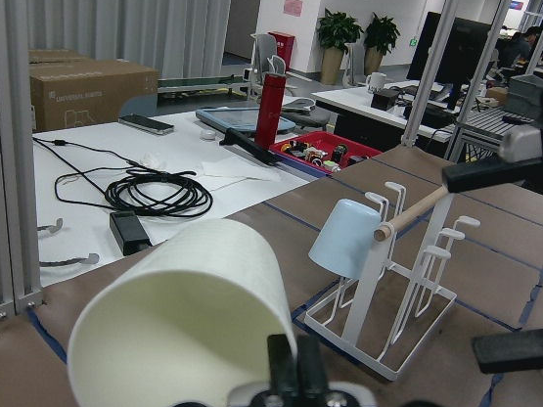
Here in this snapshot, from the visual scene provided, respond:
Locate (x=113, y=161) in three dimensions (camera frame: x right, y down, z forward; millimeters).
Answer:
(-390, -103, 1118)

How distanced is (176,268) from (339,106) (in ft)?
6.98

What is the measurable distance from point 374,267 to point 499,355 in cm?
29.2

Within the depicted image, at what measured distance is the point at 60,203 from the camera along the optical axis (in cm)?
89.9

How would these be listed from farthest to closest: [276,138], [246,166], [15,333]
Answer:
[276,138] > [246,166] > [15,333]

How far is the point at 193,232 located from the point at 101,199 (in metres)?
0.81

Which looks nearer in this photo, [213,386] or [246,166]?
[213,386]

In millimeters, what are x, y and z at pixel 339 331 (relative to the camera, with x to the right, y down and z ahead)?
(89, 166, 592)

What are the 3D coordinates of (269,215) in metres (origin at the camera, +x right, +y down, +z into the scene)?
(-0.004, 0.023, 0.845)

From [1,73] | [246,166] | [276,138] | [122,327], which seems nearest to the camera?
[122,327]

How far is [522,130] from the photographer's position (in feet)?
0.66

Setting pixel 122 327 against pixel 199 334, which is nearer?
pixel 122 327

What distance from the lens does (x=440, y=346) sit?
1.976 ft

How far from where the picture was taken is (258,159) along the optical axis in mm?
1296

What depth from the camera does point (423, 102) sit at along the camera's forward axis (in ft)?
4.32

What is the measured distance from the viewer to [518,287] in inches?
30.54

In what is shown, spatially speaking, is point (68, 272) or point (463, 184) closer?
point (463, 184)

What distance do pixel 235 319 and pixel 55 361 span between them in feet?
1.15

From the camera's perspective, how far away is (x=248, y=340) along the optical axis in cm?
20.0

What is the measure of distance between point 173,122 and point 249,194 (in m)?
0.51

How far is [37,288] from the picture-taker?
517 mm

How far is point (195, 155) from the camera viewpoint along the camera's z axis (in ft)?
4.10

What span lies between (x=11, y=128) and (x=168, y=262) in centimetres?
34.2
